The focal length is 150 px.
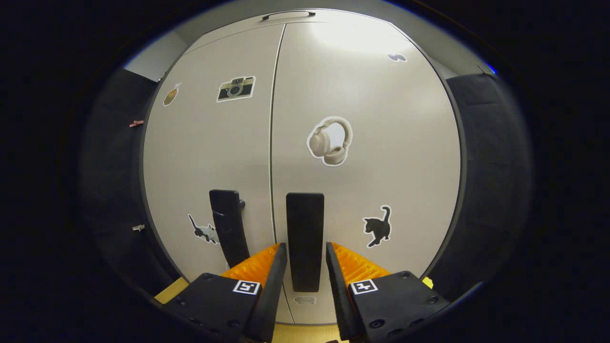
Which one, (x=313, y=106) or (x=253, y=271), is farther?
(x=313, y=106)

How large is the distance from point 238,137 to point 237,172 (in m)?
0.047

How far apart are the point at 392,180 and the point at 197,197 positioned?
26.5 centimetres

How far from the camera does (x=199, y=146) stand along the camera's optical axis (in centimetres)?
14.9

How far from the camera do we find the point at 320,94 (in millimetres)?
139

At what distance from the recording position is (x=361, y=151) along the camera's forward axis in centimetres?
15.0

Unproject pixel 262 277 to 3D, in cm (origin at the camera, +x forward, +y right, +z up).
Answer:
(8.0, -3.2, -8.0)

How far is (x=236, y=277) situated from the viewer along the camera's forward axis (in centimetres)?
7.3

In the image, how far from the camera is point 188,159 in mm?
152

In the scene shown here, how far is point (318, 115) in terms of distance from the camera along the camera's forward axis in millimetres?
143

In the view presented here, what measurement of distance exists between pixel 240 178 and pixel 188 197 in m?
0.109

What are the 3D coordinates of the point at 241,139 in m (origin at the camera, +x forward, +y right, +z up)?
(0.148, -0.074, 0.057)

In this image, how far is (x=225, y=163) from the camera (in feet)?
0.500

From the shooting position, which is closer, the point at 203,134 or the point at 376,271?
the point at 376,271

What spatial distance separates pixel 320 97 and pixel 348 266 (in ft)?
0.643

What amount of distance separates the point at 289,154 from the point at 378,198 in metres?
0.120

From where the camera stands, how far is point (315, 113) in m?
0.143

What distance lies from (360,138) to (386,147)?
38mm

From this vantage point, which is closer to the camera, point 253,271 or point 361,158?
point 253,271

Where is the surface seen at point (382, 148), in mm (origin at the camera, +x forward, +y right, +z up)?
(149, 92, 47)

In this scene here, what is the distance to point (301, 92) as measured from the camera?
138 mm
